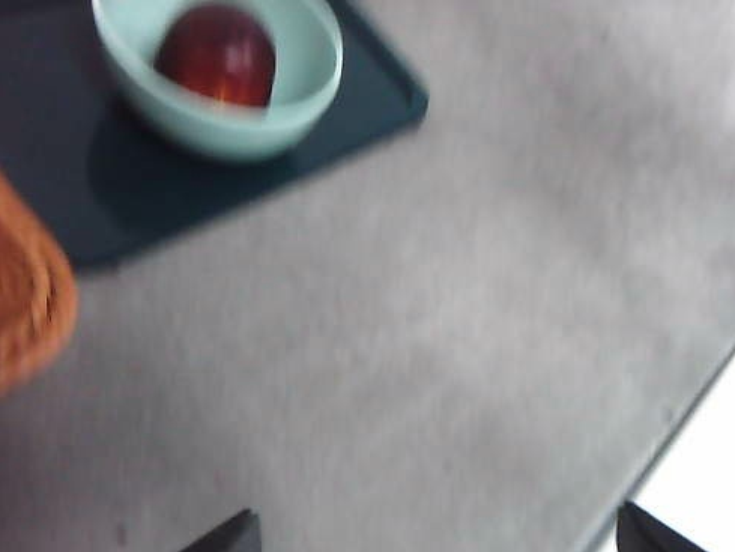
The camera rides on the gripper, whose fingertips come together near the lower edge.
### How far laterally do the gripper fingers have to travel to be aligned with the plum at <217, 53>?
4.5 in left or so.

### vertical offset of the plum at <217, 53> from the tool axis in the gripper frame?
Shift 3.8 in up.

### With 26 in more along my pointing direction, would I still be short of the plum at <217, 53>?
no

